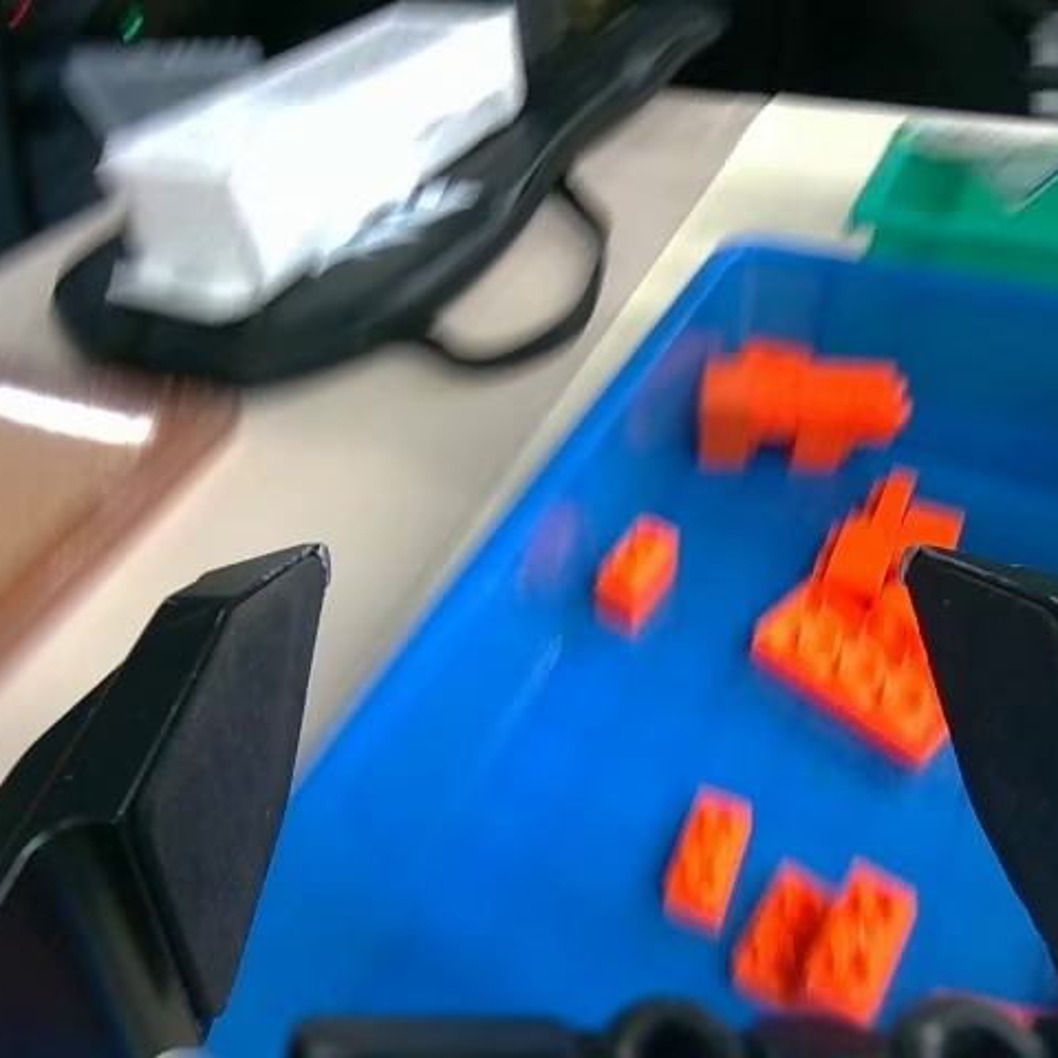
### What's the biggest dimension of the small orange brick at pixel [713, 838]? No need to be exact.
Approximately 3 cm.

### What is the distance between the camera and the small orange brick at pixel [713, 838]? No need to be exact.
It's roughly 22 cm from the lens.

